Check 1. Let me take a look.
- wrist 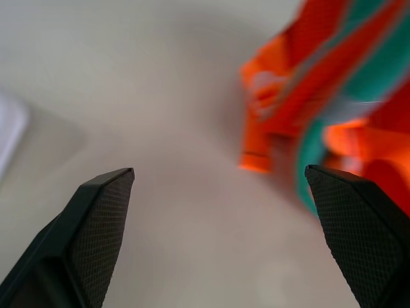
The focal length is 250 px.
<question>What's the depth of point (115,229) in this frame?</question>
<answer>8.1 cm.</answer>
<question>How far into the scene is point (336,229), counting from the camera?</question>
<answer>8.1 cm.</answer>
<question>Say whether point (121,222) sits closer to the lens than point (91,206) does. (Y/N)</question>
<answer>N.</answer>
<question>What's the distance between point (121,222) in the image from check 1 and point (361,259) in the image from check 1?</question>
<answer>7.5 cm.</answer>
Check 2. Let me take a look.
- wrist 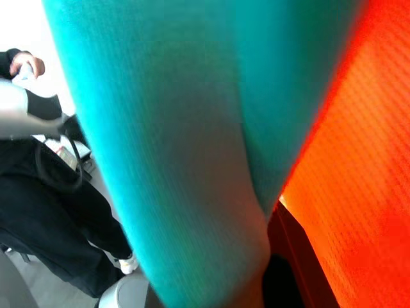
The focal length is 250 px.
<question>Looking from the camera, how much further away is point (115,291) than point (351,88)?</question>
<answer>29.6 cm.</answer>
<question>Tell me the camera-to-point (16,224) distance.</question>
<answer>77.8 cm.</answer>
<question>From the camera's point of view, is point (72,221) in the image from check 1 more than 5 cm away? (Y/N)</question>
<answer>Y.</answer>
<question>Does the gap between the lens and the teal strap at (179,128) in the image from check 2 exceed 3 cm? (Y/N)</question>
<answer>Y.</answer>
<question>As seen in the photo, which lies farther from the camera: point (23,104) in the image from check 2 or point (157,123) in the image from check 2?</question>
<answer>Point (23,104) in the image from check 2.</answer>
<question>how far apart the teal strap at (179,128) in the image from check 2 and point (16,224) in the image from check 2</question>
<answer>95.1 cm.</answer>
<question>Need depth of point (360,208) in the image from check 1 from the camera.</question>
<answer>6.9 cm.</answer>
